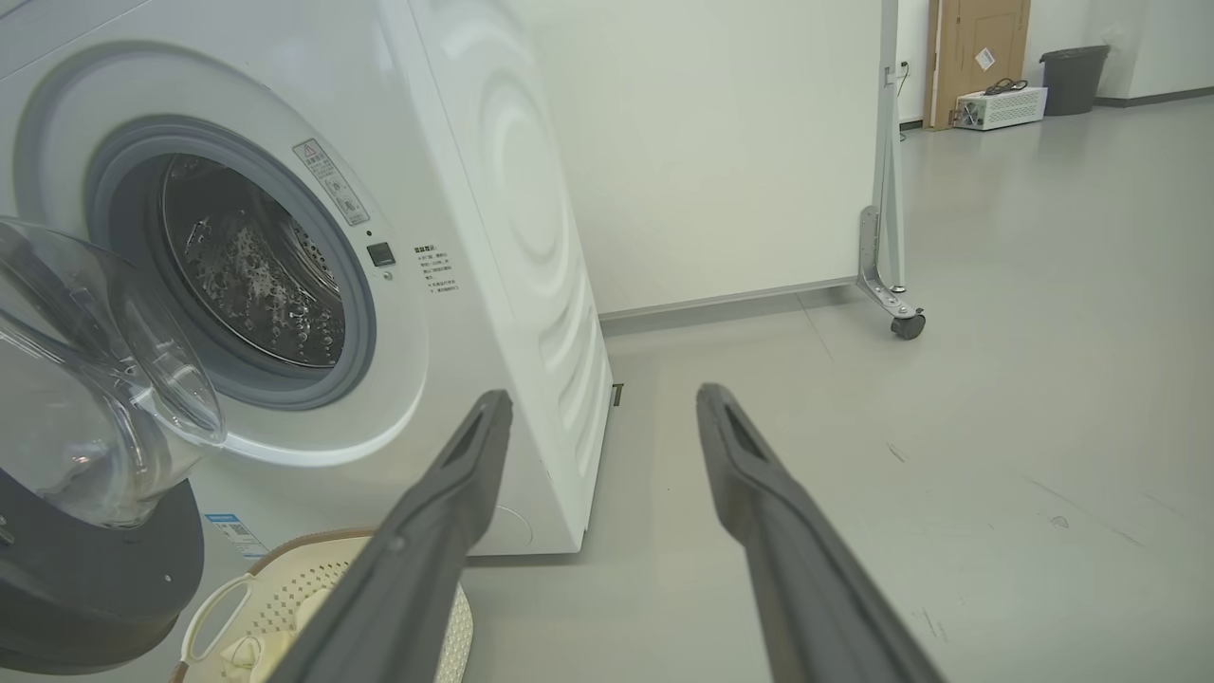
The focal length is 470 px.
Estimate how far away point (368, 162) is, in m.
0.386
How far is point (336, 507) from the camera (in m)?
0.627
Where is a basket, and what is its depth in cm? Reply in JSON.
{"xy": [305, 565], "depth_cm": 59.7}
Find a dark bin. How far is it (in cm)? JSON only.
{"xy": [1073, 64], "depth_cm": 224.8}
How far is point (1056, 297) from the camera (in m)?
0.927
